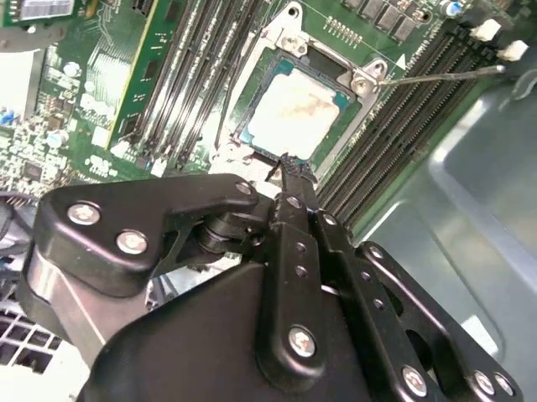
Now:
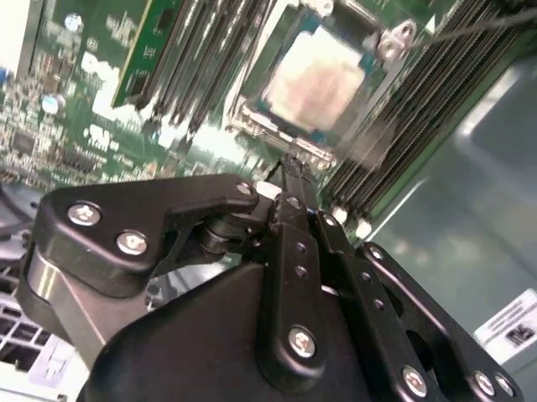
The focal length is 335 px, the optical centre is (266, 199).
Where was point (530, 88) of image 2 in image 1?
[496, 121]
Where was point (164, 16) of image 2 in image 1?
[151, 67]
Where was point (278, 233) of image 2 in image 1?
on the gripper
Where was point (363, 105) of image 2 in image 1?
[340, 135]
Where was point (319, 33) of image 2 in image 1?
[295, 73]
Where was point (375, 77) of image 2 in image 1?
[350, 110]
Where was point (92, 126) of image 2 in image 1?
[93, 157]
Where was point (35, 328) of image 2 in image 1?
[48, 335]
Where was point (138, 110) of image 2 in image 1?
[132, 145]
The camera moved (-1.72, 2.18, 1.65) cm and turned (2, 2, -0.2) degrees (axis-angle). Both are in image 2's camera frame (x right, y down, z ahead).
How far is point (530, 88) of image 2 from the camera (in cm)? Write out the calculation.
Same point in image 1: (496, 121)
Lens distortion: small
Without the rotation = (496, 121) rotated by (-2, -2, 0.2) degrees = (478, 136)
Disparity in x = 478 − 530 = -52 px
Pixels from centre = 478 − 266 = 212 px
Depth = (focal length × move right − pixels from centre × move ahead) / disparity = (335 × (-1.72) − 212 × 1.65) / (-52) = (-576.2 − 349.8) / (-52) = -926 / (-52) = 17.8 cm
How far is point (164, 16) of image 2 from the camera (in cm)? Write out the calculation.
Same point in image 1: (151, 67)
Lens distortion: small
Without the rotation = (151, 67) rotated by (-2, -2, 0.2) degrees = (140, 78)
Disparity in y = 78 − 16 = 62 px
Pixels from centre = 78 − 199 = -121 px
Depth = (focal length × move down − pixels from centre × move ahead) / disparity = (335 × 2.18 − (-121) × 1.65) / 62 = (730.3 − (-199.65)) / 62 = 929.95 / 62 = 15.0 cm
